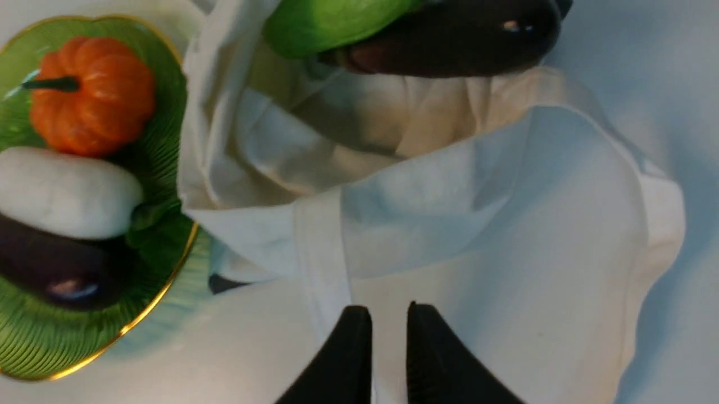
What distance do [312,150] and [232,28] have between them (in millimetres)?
86

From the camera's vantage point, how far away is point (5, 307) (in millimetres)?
361

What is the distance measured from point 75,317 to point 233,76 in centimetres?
20.8

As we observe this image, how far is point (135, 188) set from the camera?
354 mm

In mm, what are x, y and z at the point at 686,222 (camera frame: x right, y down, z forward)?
(199, 9, 310)

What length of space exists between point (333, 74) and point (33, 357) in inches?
11.15

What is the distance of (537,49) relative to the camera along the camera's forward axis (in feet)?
0.856

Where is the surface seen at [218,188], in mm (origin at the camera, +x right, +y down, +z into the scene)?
(-78, -11, 285)

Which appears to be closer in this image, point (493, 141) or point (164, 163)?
point (493, 141)

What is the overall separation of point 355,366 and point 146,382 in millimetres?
327

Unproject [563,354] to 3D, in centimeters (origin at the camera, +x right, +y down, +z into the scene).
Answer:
(12.5, 9.0, 31.1)

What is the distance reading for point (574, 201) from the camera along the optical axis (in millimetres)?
327

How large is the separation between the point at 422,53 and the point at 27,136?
301 millimetres

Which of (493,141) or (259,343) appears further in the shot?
(259,343)

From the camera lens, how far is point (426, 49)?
11.56 inches

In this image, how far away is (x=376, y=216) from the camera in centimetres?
26.6

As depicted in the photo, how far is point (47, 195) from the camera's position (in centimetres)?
33.5

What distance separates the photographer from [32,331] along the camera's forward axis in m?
0.355

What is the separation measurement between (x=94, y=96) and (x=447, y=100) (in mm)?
238

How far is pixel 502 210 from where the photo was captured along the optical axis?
33.5 centimetres
